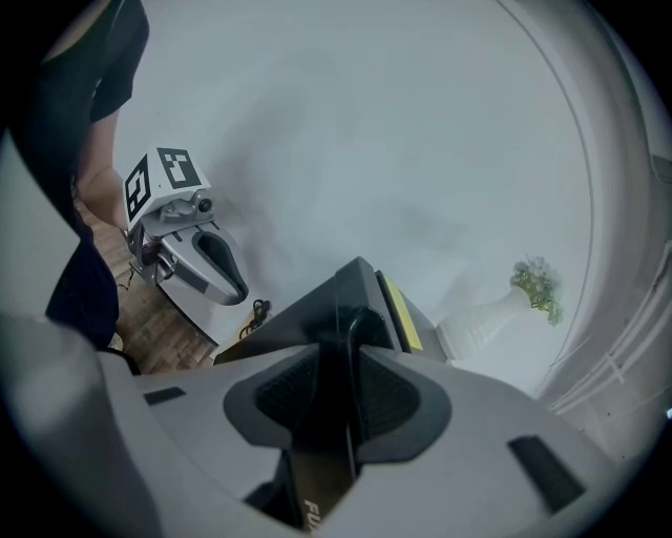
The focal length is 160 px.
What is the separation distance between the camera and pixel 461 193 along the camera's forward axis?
1.033 ft

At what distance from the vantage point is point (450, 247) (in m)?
0.381

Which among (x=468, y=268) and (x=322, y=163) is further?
(x=468, y=268)

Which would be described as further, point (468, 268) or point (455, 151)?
point (468, 268)

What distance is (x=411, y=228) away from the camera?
378 millimetres

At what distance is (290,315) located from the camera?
0.524 feet

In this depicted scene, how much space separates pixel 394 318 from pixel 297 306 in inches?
3.79

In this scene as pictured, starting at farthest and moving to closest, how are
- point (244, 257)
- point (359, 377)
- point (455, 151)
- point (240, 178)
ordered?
point (244, 257)
point (240, 178)
point (455, 151)
point (359, 377)

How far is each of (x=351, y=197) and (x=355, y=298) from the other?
0.313 meters

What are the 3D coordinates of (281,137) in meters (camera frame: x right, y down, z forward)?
(-0.141, -0.327, 0.314)

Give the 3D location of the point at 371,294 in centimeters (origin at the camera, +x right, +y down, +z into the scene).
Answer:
(2.6, 2.1, 12.5)

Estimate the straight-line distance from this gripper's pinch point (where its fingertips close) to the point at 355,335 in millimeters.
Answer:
20

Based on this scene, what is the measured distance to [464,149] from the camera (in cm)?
26.5

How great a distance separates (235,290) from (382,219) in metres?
0.350

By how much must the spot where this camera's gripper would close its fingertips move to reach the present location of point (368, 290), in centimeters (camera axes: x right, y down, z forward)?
(3.1, -3.5, 1.9)

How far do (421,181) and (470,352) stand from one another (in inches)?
15.26

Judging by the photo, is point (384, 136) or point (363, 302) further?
point (384, 136)

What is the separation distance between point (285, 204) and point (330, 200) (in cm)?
12.4

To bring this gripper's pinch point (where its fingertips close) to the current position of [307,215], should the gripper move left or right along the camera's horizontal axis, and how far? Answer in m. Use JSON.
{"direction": "left", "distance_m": 0.077}

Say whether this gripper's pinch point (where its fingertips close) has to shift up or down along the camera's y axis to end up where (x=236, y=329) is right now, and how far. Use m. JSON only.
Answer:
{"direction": "down", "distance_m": 0.256}

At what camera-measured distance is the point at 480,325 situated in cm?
23.9

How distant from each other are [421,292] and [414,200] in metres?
0.277

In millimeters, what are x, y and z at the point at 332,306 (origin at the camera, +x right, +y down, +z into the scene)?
(-5, 32, 132)

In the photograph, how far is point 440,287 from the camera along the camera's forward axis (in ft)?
1.445

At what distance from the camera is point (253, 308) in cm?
58.4

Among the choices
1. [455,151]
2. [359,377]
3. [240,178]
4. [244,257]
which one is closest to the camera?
[359,377]

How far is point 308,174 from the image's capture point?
35.3cm
